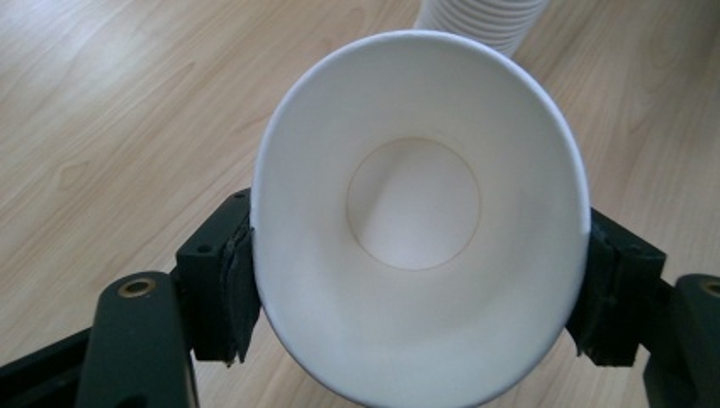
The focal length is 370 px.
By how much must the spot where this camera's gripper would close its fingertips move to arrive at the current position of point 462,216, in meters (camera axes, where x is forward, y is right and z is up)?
(0.011, 0.025, 0.003)

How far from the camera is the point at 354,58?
0.084 meters

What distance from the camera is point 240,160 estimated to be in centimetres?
22.7

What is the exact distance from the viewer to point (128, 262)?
19.8 centimetres

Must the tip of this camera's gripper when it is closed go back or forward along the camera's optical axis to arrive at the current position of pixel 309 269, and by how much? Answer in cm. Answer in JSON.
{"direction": "back", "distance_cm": 1.8}

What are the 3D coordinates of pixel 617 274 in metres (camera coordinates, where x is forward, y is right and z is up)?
(0.070, 0.049, -0.013)

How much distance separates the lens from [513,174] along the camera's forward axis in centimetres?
9.5

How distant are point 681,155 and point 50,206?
415mm

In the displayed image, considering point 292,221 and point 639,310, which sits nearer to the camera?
point 639,310

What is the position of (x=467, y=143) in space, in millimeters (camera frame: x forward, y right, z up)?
(109, 32, 18)

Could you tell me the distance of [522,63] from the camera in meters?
0.282

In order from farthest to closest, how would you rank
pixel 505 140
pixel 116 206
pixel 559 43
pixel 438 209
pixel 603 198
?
pixel 559 43
pixel 603 198
pixel 116 206
pixel 438 209
pixel 505 140

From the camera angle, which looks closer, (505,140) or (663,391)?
(663,391)

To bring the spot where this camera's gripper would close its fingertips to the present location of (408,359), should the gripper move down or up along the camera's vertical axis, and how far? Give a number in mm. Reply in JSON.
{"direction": "down", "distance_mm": 29}

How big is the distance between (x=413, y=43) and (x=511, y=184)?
0.144 feet

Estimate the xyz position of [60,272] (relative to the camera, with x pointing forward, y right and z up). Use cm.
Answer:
(19.2, -15.8, -3.6)

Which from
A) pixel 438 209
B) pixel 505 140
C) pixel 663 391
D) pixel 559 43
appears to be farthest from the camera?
pixel 559 43

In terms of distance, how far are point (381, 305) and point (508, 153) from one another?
0.052 metres

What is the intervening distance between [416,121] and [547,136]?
0.040 metres

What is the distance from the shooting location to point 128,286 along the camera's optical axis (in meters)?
0.068

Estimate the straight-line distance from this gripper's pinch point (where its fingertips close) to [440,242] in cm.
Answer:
2.4

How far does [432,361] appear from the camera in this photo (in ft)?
0.278

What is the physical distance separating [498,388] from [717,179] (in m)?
0.301

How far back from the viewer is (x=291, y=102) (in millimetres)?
82

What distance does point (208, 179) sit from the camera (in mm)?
220

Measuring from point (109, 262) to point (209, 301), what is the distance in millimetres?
165

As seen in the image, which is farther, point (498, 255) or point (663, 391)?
point (498, 255)
